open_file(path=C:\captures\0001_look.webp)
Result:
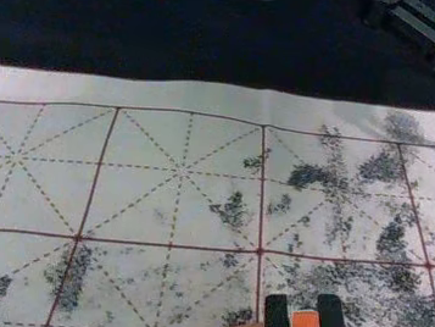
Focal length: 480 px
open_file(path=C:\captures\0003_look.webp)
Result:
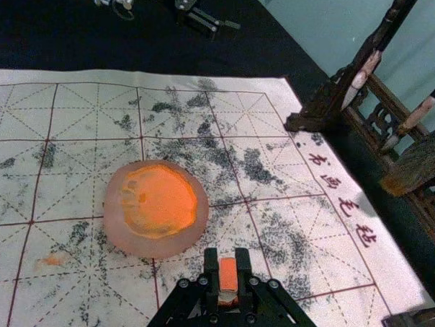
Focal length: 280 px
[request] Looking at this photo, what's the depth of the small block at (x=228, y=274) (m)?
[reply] 0.151 m
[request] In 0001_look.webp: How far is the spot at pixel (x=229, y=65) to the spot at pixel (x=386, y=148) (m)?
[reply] 0.137 m
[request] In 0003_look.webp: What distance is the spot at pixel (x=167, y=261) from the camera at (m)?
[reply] 0.238 m
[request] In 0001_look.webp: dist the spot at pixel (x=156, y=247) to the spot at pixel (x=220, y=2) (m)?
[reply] 0.256 m
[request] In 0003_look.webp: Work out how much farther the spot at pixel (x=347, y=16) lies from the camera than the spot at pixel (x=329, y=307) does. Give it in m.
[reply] 0.252 m
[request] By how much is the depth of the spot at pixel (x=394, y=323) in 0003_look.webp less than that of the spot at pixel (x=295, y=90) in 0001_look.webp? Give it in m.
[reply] 0.131 m
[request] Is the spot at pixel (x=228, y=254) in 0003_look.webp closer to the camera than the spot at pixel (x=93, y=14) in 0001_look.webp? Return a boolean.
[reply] true
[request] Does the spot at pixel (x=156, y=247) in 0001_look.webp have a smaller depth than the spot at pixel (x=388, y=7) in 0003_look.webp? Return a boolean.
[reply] true
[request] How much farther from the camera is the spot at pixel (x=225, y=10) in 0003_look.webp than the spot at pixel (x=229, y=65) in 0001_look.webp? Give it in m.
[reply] 0.287 m
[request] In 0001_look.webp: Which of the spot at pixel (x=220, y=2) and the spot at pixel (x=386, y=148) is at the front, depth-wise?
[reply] the spot at pixel (x=386, y=148)
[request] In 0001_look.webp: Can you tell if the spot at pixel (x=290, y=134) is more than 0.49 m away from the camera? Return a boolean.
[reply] false
